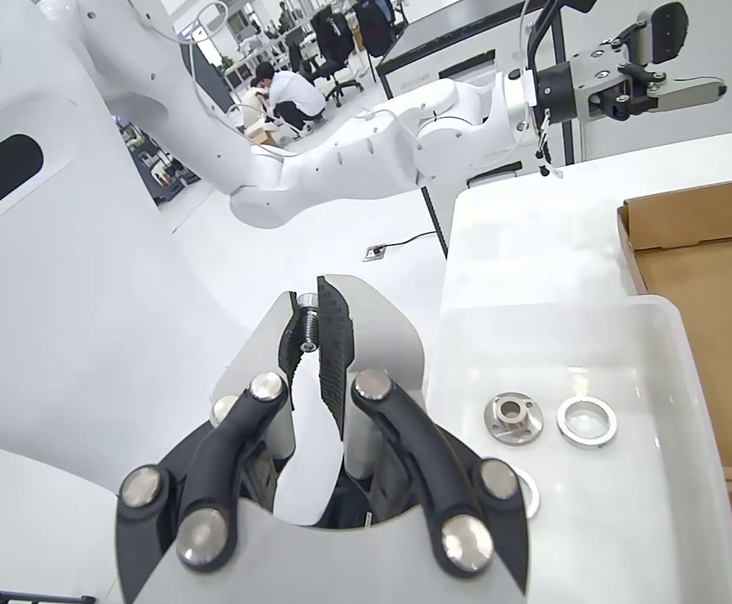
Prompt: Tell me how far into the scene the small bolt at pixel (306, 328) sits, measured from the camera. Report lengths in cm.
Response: Roughly 11.9 centimetres.

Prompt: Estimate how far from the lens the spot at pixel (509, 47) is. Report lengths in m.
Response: About 0.690 metres from the camera.

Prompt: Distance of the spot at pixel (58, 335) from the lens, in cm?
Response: Approximately 21.4 centimetres.

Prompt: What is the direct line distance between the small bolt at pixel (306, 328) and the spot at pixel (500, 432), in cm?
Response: Roughly 32.4 centimetres.

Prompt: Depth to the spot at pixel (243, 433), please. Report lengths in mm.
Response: Depth: 75 millimetres.

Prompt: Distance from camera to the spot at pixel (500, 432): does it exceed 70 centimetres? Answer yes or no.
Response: No

